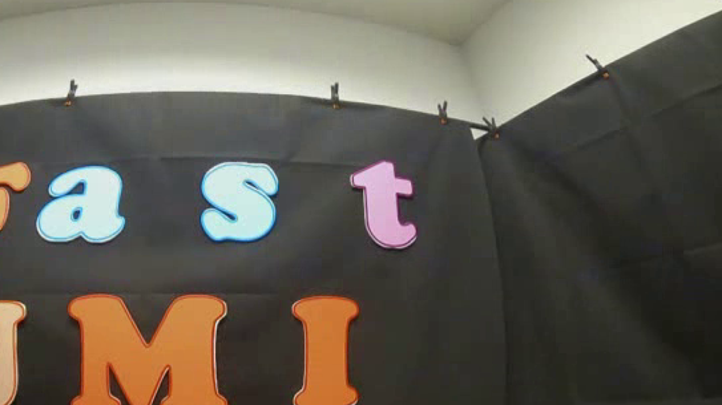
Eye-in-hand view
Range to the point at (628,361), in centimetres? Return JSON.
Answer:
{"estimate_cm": 94}
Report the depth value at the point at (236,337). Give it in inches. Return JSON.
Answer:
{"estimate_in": 38}
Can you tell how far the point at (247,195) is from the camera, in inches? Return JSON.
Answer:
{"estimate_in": 47}
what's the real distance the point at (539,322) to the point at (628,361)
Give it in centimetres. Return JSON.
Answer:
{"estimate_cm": 33}
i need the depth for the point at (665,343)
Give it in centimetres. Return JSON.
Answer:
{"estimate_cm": 87}
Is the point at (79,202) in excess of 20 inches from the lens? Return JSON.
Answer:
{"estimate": true}
